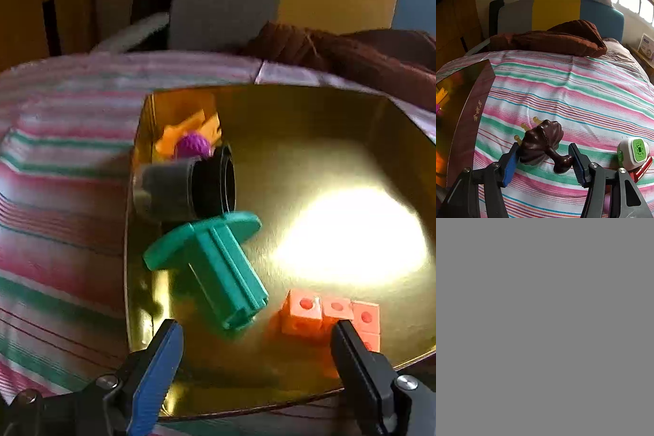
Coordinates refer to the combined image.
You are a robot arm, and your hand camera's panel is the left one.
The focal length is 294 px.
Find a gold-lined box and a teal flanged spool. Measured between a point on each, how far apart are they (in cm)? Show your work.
Gold-lined box: pixel (426, 144), depth ≈ 25.5 cm
Teal flanged spool: pixel (215, 265), depth ≈ 15.5 cm
Gap in the image plane ≈ 23.0 cm
Depth gap = 25.5 − 15.5 = 10.0 cm
Straight-line distance = √(gap in the image plane² + depth gap²) = √(23.0² + 10.0²) = 25.1 cm
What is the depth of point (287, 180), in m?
0.27
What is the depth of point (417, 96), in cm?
42.7
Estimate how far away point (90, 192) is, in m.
0.24
